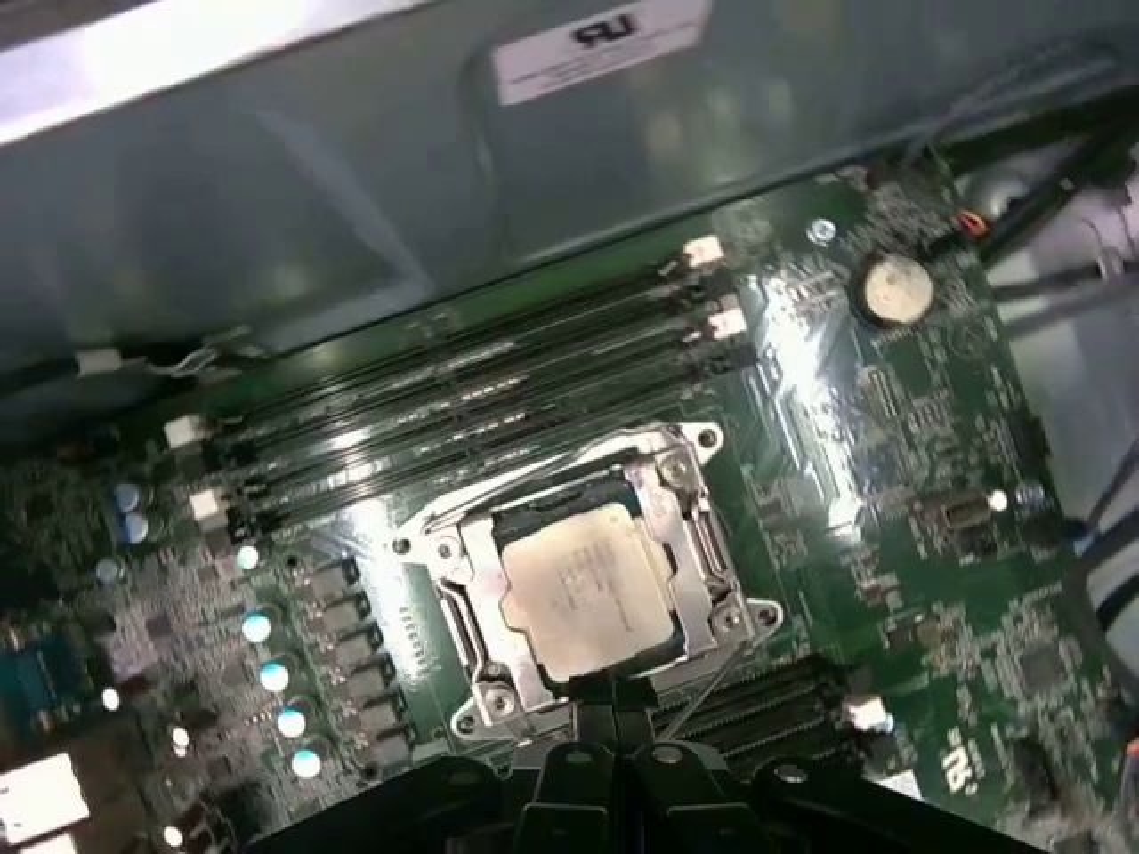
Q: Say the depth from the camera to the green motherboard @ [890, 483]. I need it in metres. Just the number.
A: 0.212
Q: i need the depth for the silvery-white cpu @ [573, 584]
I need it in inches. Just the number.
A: 7.9
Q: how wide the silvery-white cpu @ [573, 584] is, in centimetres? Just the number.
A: 4.9
